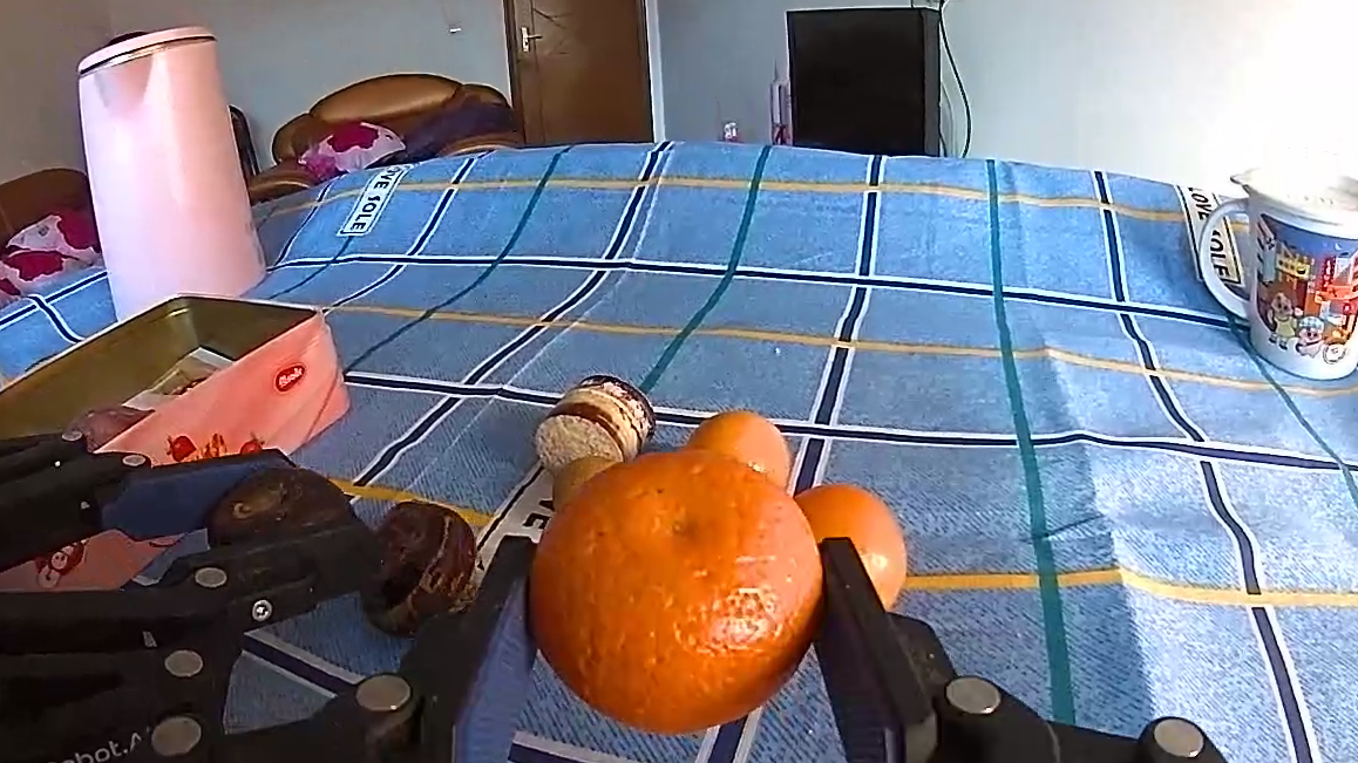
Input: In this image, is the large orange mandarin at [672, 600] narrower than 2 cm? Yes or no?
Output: No
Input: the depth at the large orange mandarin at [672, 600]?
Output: About 0.094 m
